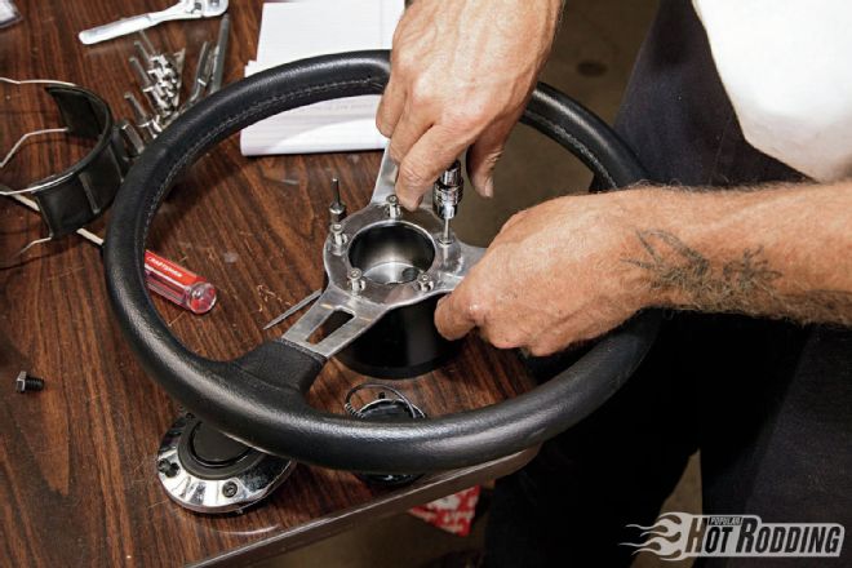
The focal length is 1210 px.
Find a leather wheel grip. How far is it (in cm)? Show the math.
Position in the image: (287, 365)
Edge pixels: (109, 230), (624, 381)
Apparent size = sqrt((624 - 109)**2 + (381 - 230)**2) = 537 px
True size ~ 34.0 cm
Distance from the camera = focal length * true size / apparent size = 1210 * 34.0 / 537 = 76.6 cm
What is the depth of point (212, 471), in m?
0.83
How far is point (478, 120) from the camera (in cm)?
87.7
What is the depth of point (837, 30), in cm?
79.1
